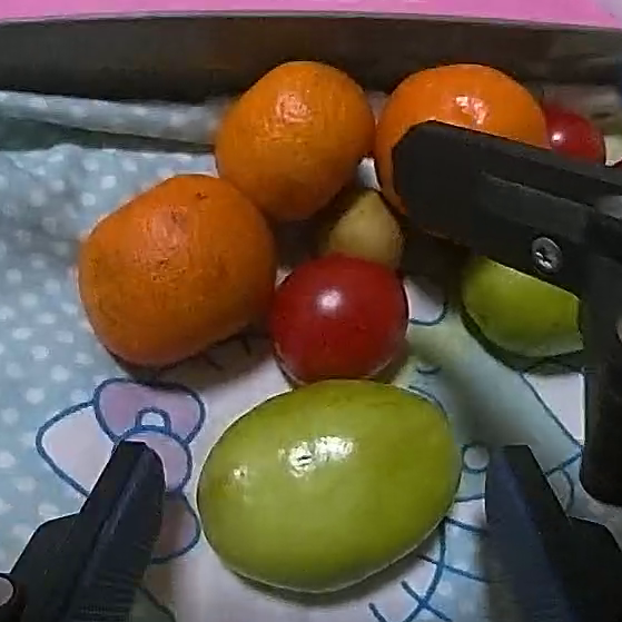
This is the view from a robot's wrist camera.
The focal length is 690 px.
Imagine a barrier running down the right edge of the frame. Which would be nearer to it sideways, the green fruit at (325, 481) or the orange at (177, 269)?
the green fruit
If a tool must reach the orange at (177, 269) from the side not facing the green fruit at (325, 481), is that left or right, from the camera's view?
left
